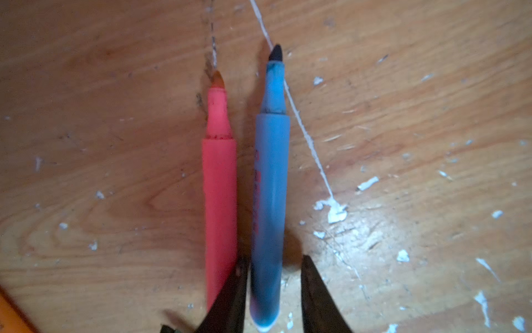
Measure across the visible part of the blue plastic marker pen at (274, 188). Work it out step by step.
Physical size ~ 1.5 cm
Opposite edges: (253, 187), (286, 189)
Size in the image = sqrt((286 - 253)**2 + (189 - 187)**2) = 33 px
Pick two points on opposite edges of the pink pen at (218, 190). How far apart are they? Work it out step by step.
Physical size ~ 1.5 cm
Opposite edges: (203, 191), (237, 190)
Size in the image = sqrt((237 - 203)**2 + (191 - 190)**2) = 34 px
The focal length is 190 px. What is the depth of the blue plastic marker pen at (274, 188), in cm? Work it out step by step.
Distance from the camera = focal length * physical size / size in the image = 190 * 1.5 / 33 = 8.6 cm
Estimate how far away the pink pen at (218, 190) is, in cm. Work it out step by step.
Distance from the camera = focal length * physical size / size in the image = 190 * 1.5 / 34 = 8.4 cm
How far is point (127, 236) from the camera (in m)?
0.099
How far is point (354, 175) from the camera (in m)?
0.093
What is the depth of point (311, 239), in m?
0.098
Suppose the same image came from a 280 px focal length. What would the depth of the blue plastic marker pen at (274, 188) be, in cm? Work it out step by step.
Distance from the camera = focal length * physical size / size in the image = 280 * 1.5 / 33 = 12.7 cm
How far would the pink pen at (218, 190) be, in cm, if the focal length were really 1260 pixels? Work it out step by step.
Distance from the camera = focal length * physical size / size in the image = 1260 * 1.5 / 34 = 55.6 cm
